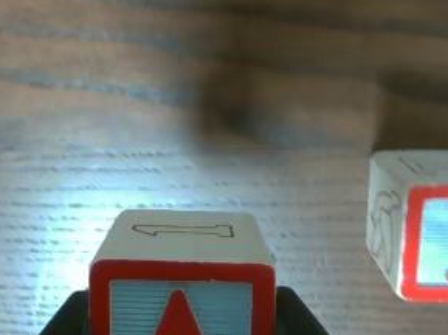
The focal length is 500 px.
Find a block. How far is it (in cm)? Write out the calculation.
Location: (183, 264)
Endpoints: (90, 318), (273, 318)
Apparent size = 273 - 90 = 183 px
Physical size ~ 2.9 cm
Depth = focal length * physical size / apparent size = 500 * 2.9 / 183 = 7.9 cm
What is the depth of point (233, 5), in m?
0.139
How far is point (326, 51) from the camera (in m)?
0.139
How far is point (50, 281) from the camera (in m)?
0.165
